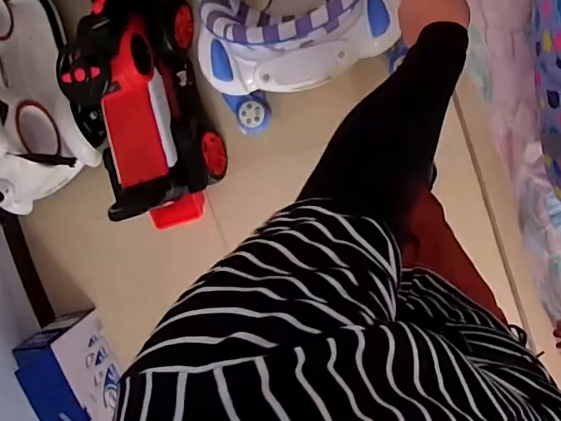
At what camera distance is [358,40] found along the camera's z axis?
3.078 feet

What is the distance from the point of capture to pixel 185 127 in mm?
1326

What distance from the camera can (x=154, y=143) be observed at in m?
1.220

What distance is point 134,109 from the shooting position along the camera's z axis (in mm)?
1211

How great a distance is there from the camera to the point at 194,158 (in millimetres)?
1321

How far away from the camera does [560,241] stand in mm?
687

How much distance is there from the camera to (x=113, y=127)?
128.4 centimetres

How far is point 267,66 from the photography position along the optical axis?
38.87 inches

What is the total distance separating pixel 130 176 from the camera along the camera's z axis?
1291mm

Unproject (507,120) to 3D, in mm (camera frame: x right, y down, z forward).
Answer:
(339, -135, 705)
